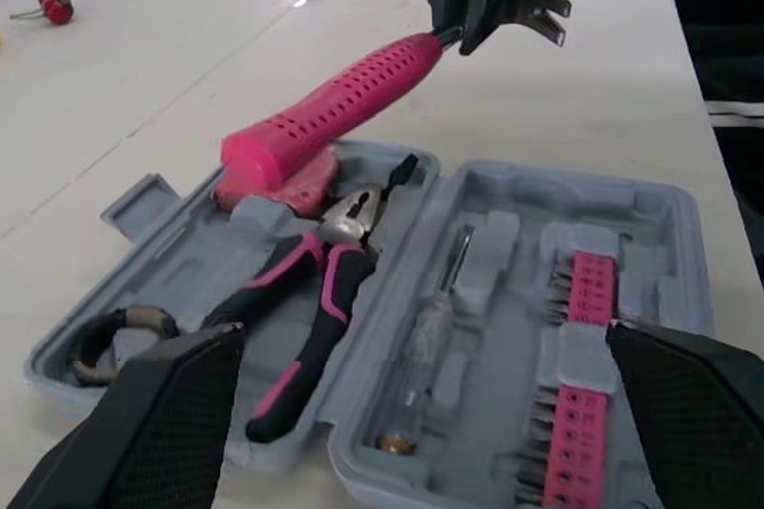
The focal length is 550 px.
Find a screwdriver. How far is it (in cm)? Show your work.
Location: (430, 336)
Endpoints: (410, 333), (446, 344)
Size in pixels = √((446 − 410)² + (344 − 333)²) = 38 px
Real size ≈ 1.5 cm
Distance from the camera = focal length × real size / size in pixels = 550 × 1.5 / 38 = 21.7 cm
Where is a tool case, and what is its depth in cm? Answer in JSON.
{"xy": [534, 216], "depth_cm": 29.2}
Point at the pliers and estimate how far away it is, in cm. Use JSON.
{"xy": [336, 246], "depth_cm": 25.7}
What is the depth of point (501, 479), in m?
0.187
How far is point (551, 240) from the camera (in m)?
0.260
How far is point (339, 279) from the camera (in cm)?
24.2
